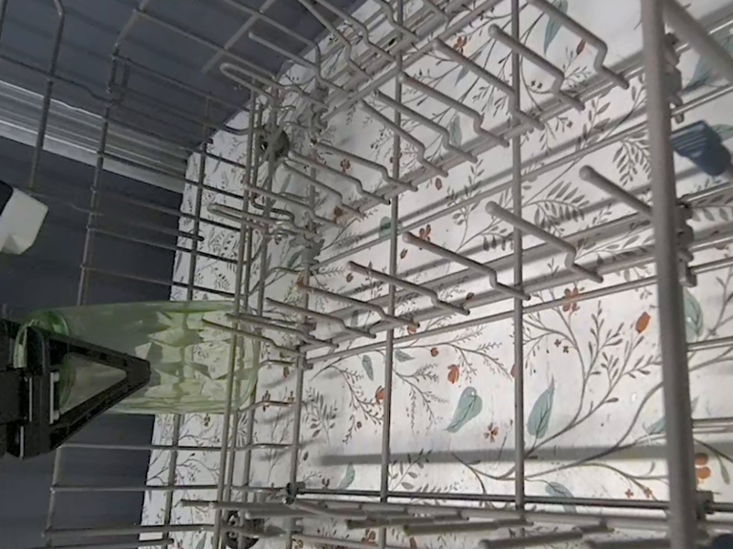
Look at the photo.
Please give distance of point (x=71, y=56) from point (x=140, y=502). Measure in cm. about 50.3 cm
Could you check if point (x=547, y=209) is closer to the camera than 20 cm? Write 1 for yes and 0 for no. 0
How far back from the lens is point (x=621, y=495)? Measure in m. about 0.284 m
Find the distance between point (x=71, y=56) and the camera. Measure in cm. about 79.2 cm
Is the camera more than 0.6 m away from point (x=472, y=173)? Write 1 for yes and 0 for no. 0
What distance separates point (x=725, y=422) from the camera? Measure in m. about 0.223 m
